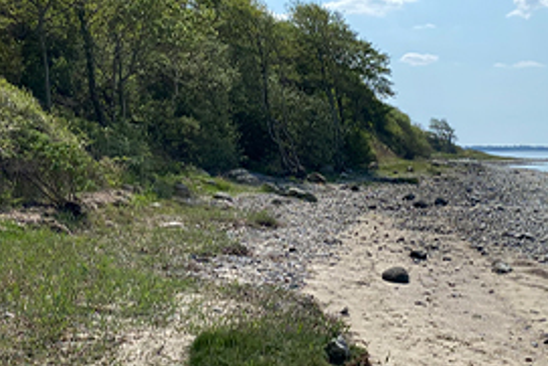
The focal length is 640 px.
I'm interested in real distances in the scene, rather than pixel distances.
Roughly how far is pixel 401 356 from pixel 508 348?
119 inches

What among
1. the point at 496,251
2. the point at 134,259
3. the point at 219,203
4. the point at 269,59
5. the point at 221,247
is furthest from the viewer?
the point at 269,59

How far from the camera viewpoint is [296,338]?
456 inches

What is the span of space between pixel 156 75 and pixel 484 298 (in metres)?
34.1

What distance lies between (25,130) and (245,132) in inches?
1367

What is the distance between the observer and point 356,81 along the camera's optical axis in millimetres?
68483

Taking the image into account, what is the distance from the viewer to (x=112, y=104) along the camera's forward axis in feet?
146

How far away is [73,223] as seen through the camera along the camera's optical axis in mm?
21524

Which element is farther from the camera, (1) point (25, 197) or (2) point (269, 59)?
(2) point (269, 59)

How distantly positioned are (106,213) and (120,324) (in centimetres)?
1220

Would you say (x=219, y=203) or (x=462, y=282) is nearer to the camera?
(x=462, y=282)

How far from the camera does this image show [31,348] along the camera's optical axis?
1069 centimetres

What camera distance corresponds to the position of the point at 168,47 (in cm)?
4582

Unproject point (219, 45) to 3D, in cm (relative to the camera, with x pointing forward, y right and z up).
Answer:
(5338, -435, 1143)

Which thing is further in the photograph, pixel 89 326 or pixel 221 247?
pixel 221 247

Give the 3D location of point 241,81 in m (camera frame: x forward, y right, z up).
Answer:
(57.19, -2.70, 9.03)

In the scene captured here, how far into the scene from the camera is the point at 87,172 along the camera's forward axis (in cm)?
2766

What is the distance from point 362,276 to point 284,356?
31.2 feet

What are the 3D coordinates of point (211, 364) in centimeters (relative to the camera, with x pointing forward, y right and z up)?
(1038, -94, -285)

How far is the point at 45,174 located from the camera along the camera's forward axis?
2376cm

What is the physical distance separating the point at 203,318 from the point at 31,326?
2.97 m

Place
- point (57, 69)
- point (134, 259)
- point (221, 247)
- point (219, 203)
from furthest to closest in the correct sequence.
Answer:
point (57, 69) > point (219, 203) > point (221, 247) > point (134, 259)

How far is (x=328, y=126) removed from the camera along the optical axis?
64.0 meters
